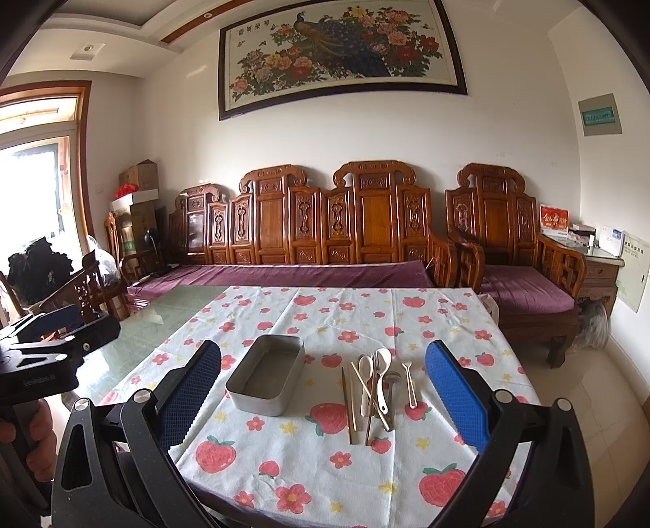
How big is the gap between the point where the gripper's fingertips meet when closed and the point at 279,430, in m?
0.38

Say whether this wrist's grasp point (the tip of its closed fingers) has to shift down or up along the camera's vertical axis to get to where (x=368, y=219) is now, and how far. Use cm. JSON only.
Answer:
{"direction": "up", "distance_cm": 37.6}

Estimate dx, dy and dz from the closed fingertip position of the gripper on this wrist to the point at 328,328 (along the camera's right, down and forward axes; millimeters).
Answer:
(12, 122, 585)

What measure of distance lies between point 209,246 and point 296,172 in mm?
905

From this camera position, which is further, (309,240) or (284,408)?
(309,240)

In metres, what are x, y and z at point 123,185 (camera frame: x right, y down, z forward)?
(-1.831, -0.810, 1.643)

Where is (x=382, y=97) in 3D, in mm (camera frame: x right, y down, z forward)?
(385, -1159, 1310)

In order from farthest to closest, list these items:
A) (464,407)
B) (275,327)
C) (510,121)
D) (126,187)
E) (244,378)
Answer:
(126,187) > (510,121) > (275,327) > (244,378) > (464,407)

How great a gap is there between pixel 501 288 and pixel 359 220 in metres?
0.94

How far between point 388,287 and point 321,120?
3.865 ft

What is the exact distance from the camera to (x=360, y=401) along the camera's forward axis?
45.2cm

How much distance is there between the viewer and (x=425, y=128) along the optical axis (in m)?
1.32

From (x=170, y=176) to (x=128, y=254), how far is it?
806mm

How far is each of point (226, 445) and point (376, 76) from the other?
6.286ft

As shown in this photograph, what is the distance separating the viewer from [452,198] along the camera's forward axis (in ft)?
4.53

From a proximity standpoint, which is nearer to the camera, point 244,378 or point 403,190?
point 244,378

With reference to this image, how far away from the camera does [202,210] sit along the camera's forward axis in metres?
1.83

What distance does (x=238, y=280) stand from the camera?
1455 mm

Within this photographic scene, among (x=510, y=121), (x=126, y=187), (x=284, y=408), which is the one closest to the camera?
(x=284, y=408)

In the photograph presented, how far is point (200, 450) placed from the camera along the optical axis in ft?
1.10

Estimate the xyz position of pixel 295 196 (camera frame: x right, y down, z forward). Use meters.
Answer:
(-0.187, -0.524, 1.626)

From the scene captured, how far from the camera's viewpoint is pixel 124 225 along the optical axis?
5.379 ft

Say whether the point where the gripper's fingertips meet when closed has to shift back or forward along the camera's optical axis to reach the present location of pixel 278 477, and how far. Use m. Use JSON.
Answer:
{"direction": "forward", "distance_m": 0.170}

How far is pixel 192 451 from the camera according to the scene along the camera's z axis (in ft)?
1.08

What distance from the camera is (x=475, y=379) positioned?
0.08m

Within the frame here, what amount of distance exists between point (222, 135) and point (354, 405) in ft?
6.56

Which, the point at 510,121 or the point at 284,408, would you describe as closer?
the point at 284,408
